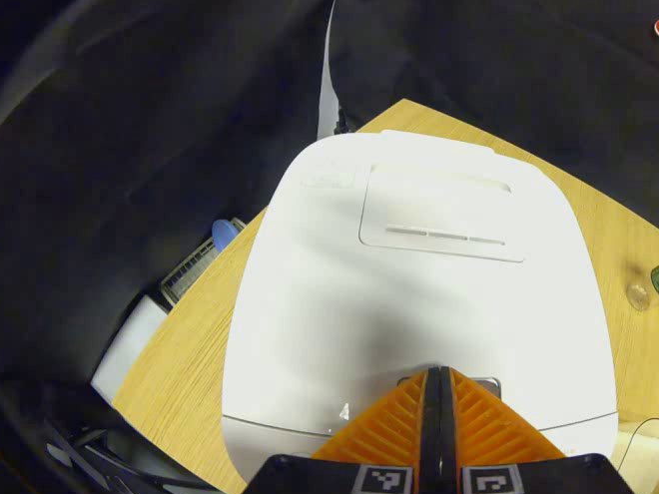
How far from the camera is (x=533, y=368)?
141mm

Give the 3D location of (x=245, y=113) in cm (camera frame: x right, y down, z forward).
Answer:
(-24.0, -37.4, 73.7)

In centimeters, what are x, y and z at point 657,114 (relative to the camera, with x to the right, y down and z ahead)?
(53.4, -28.3, 28.1)

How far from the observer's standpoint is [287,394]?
0.142 m

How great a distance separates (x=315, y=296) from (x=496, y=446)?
0.122m

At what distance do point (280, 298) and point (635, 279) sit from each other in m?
0.500

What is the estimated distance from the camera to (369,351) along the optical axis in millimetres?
155

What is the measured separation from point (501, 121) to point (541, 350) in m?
0.626

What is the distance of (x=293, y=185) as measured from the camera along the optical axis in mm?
216

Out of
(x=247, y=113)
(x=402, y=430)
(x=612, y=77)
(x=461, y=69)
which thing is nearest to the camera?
(x=402, y=430)

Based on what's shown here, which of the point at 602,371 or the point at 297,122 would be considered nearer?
the point at 602,371

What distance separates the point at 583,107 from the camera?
40.0cm

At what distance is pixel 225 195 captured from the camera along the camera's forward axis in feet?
3.008

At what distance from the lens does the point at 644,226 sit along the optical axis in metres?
0.396

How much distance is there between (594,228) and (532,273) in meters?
0.378

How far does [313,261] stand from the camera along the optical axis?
18.5 centimetres

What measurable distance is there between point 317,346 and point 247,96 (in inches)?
29.30

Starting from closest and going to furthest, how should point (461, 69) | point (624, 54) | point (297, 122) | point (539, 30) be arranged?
point (624, 54) < point (539, 30) < point (461, 69) < point (297, 122)

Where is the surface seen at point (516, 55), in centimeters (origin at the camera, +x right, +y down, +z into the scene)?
(31.6, -42.9, 42.9)

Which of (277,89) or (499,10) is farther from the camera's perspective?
(277,89)

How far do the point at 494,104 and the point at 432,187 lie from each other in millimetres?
523

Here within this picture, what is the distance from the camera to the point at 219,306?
1.249 feet

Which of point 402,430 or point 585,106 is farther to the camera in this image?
point 585,106
